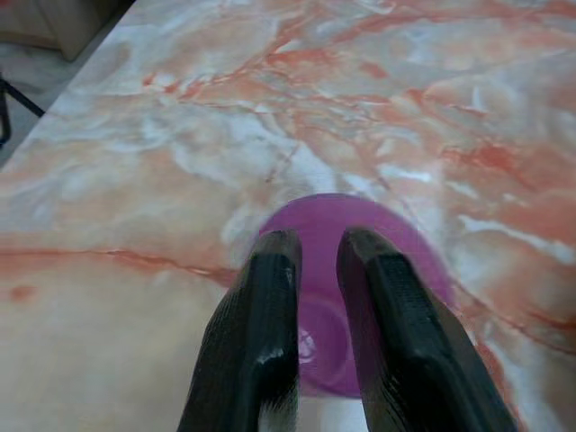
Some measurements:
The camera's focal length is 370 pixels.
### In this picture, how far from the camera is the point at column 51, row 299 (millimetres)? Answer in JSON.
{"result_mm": 205}

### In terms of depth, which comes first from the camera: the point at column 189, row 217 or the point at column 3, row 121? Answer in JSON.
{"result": "point at column 189, row 217"}

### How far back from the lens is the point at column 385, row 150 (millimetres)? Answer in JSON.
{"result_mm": 274}

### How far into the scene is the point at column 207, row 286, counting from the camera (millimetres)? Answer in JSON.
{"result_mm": 212}

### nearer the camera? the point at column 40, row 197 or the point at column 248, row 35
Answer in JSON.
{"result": "point at column 40, row 197"}

